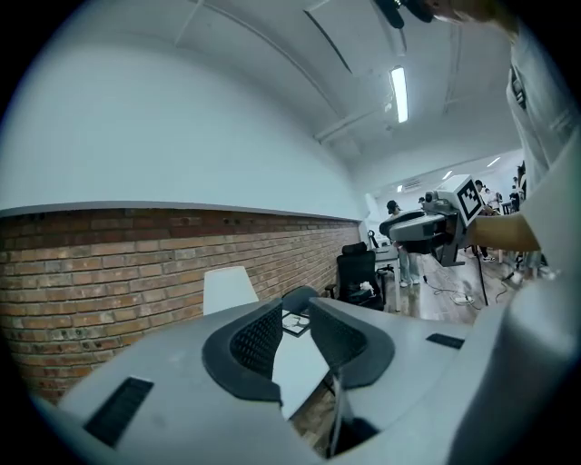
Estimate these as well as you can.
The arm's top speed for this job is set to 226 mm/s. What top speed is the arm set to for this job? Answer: The arm's top speed is set to 226 mm/s.
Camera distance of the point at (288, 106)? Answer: 156.1 centimetres.
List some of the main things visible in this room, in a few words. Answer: Brick wall, black chair, ceiling lights, people, gripper
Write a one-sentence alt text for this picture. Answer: A fisheye view from a gripper shows a room with a brick and white wall, a black office chair and people in the background.
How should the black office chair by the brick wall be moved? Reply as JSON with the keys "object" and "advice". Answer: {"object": "black office chair", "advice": "Hold it by the backrest and push it slowly, keeping clear of people and cables on the floor."}
